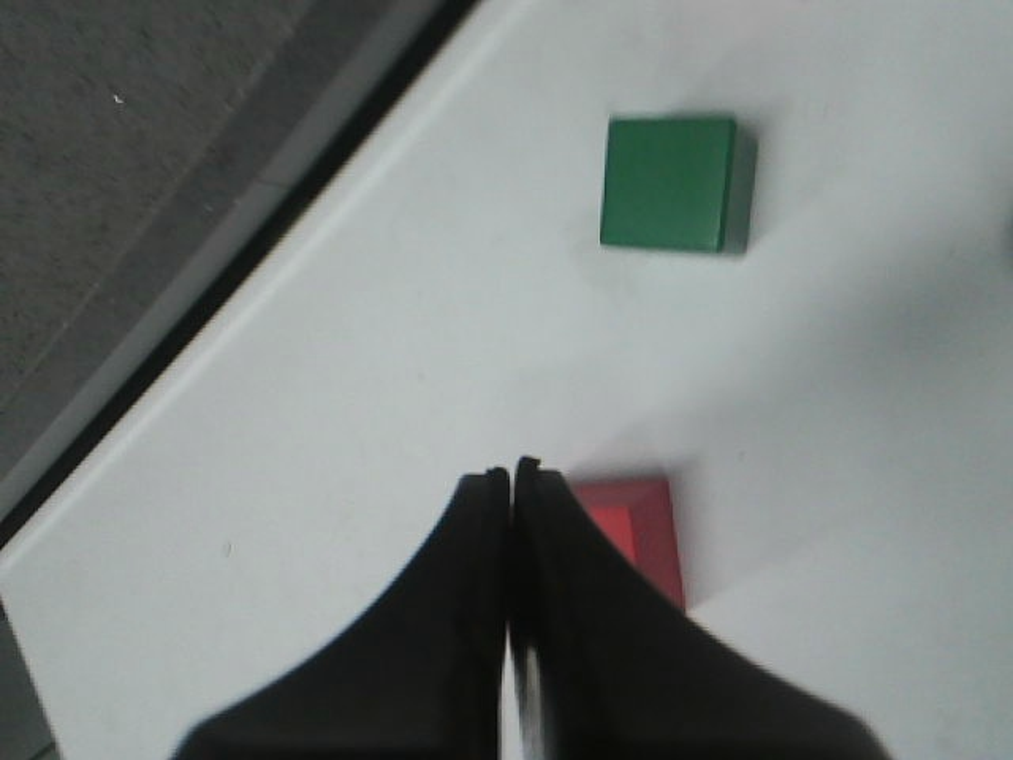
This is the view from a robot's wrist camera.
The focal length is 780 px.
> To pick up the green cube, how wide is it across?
2.2 inches
